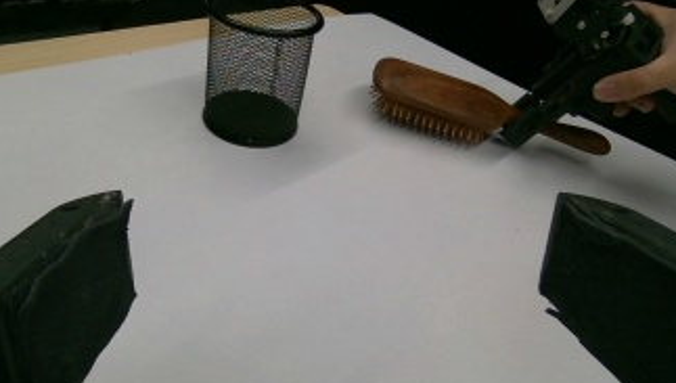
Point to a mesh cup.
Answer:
(258,63)

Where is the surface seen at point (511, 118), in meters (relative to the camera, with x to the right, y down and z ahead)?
(0.166, -0.070, 0.452)

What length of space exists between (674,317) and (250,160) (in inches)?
12.43

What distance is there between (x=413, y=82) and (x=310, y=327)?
0.27 metres

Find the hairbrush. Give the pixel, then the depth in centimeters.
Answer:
(434, 95), 43.0 centimeters

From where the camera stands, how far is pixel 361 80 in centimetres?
51.7

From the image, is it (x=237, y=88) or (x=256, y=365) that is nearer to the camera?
(x=256, y=365)

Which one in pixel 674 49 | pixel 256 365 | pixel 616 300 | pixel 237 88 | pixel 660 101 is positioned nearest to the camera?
pixel 616 300

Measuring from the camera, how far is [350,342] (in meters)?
0.25

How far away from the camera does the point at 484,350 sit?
270 millimetres

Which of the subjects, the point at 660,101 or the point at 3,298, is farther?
the point at 660,101

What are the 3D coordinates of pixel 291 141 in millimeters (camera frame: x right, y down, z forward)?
(-41, -43, 394)

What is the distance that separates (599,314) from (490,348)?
0.21 metres

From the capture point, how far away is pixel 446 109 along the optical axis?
42.8 centimetres

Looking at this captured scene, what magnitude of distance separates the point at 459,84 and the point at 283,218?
0.24 m

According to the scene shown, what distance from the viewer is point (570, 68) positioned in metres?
0.42

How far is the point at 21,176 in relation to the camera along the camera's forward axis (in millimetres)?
288

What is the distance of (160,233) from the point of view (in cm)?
28.0

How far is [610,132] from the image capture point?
1.819 feet
